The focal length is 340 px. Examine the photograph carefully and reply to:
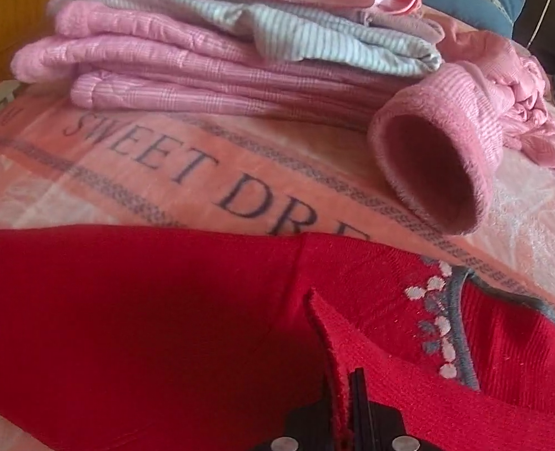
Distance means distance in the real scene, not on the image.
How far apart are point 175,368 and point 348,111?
0.895 feet

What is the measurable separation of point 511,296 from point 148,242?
24.9 cm

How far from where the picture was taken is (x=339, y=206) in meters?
0.253

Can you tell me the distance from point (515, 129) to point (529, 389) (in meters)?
0.427

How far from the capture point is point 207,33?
0.892ft

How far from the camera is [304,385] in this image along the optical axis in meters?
0.155

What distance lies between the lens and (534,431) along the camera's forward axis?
0.115 m

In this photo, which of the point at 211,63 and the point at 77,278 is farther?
the point at 211,63

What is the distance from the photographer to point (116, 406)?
135mm

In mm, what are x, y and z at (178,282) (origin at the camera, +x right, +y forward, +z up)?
(-58, 188, -30)

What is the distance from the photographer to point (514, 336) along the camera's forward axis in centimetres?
18.2

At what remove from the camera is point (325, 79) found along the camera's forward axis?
29.2 centimetres

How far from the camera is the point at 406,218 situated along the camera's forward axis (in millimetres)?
254

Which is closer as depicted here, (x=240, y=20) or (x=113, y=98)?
(x=240, y=20)

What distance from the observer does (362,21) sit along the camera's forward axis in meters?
0.290

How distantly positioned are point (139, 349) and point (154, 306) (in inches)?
1.02

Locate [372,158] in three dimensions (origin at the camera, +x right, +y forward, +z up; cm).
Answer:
(8.5, 30.5, 6.4)

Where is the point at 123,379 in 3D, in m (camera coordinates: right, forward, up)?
(-0.080, 0.145, -0.071)

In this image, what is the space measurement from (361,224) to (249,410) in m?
0.151

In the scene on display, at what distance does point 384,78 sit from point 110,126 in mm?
257

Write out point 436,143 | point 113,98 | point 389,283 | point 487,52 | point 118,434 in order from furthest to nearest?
point 487,52
point 113,98
point 436,143
point 389,283
point 118,434

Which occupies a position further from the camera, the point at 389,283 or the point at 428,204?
the point at 428,204

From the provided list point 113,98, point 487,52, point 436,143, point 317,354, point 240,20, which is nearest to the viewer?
point 317,354
